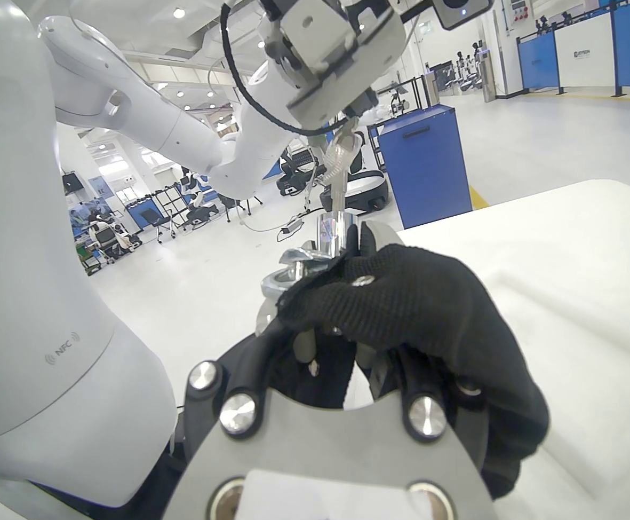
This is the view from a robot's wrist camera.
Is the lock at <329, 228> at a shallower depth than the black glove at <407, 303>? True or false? false
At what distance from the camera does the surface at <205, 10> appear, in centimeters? 401.8 centimeters
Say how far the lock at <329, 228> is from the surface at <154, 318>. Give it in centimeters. 288.0 centimeters
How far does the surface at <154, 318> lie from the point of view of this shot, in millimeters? 2482 millimeters
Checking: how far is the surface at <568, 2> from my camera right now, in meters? 3.252 meters
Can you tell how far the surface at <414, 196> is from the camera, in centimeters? 128.1 centimeters
